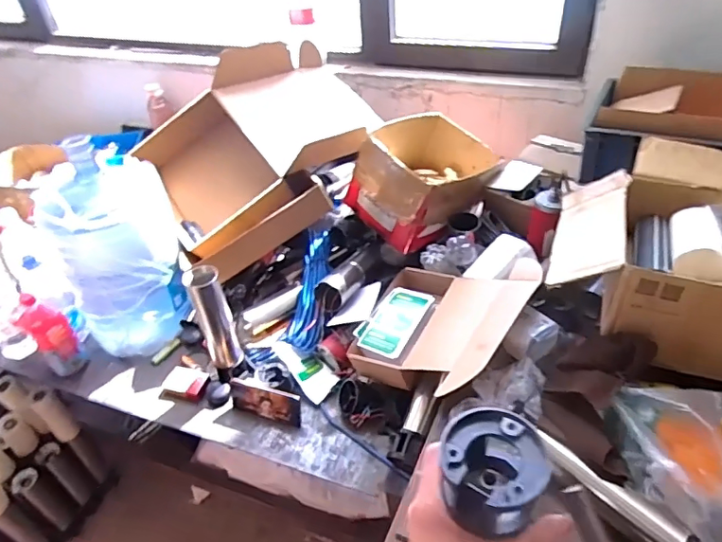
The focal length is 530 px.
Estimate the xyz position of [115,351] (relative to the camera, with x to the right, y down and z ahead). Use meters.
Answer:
(-0.596, 0.195, 1.295)

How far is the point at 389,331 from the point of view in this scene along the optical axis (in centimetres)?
109.5

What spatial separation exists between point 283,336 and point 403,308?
29.4cm

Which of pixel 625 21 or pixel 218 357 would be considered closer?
pixel 218 357

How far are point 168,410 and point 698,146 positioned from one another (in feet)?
4.061

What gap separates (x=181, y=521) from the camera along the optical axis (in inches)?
61.85

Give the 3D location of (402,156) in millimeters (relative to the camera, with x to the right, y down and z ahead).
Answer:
(114, -310, 1430)

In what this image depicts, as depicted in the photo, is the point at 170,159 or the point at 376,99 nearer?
the point at 170,159

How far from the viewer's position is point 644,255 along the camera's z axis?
0.950m

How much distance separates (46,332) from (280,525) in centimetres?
80.5

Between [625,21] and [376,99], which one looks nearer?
[625,21]

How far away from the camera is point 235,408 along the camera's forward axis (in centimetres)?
113.1

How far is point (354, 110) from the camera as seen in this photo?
148.7cm

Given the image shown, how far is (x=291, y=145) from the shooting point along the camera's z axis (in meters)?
1.357

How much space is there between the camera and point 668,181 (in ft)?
3.202

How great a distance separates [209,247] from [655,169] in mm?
973

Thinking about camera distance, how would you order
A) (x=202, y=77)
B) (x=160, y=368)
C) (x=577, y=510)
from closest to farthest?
(x=577, y=510), (x=160, y=368), (x=202, y=77)

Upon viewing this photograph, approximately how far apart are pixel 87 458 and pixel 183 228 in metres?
0.828

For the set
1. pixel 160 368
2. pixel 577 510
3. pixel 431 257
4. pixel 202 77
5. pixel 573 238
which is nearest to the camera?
pixel 577 510

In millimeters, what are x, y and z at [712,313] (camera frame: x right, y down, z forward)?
(539, 65, 797)

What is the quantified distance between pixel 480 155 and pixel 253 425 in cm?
89.2

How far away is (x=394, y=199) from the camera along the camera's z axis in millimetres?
1208

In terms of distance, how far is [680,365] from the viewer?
0.859 m
